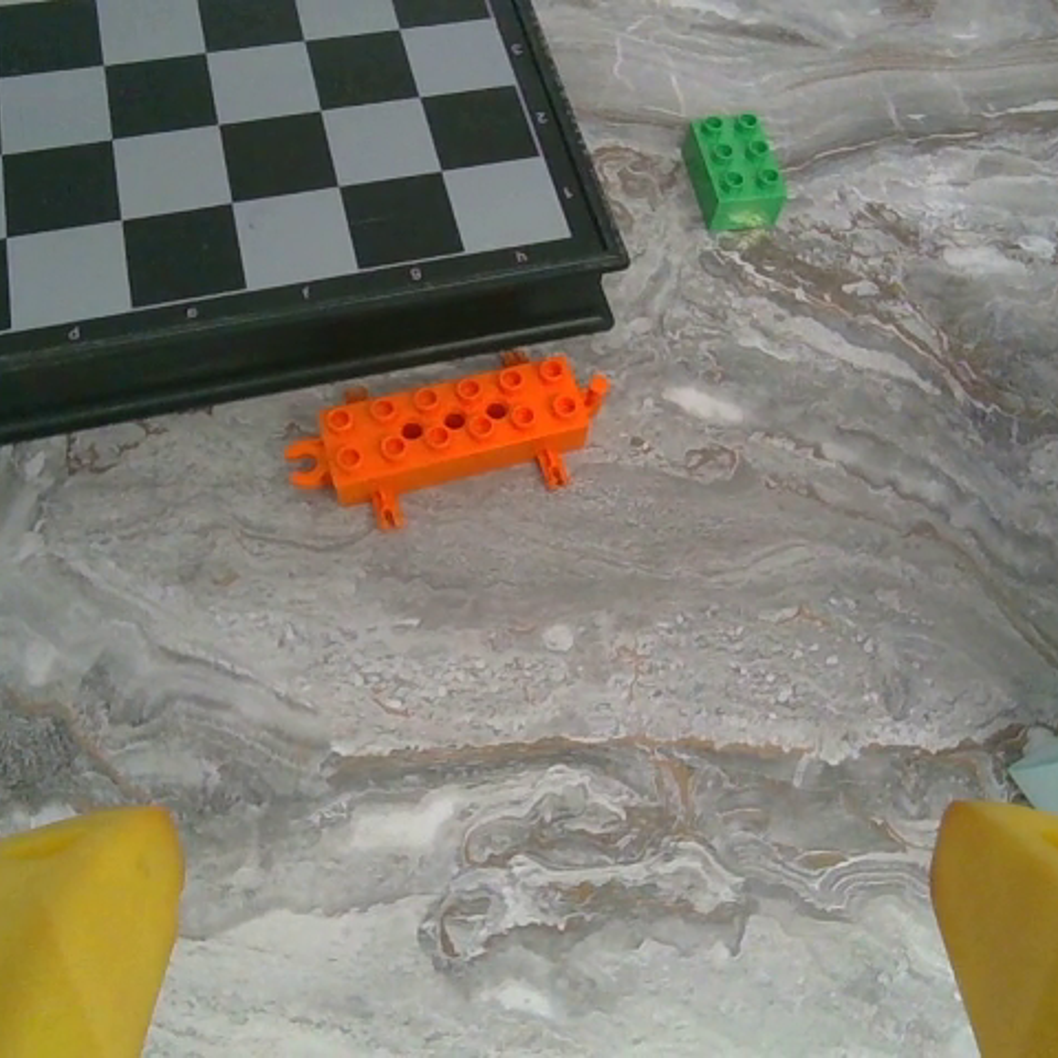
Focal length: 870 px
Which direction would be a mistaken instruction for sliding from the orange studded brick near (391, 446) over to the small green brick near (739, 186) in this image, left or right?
left

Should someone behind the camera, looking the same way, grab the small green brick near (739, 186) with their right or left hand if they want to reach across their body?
left

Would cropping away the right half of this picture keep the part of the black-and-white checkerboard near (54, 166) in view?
yes

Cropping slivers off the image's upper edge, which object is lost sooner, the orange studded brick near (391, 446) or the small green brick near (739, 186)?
the small green brick

